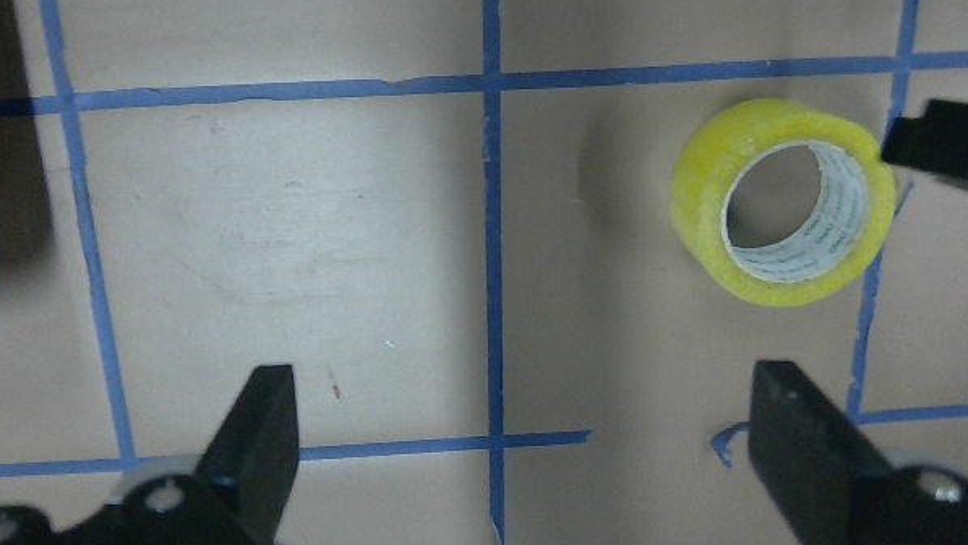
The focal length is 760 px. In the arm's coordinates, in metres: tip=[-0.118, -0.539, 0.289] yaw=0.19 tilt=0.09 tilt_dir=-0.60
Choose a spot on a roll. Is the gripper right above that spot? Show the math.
Roll: pixel (790, 271)
Going straight down, the gripper lands at: (467, 132)
Error right in the picture ≈ 0.177 m
Error up in the picture ≈ -0.078 m
Picture right, in the arm's axes = (cos(yaw), sin(yaw)) = (cos(0.19), sin(0.19)) = (0.982, 0.189)
Picture up, in the arm's axes = (-sin(yaw), cos(yaw)) = (-0.189, 0.982)
Move = error right × picture right + error up × picture up = 0.177 × (0.982, 0.189) + (-0.078) × (-0.189, 0.982) = (0.189, -0.043) m
Target = tip + move = (-0.118, -0.539) + (0.189, -0.043) = (0.071, -0.582) m
Distance to move = √(0.189² + (-0.043)²) = 0.194 m
Lined up (within 0.02 m)? 0.194 ≥ 0.02, so no
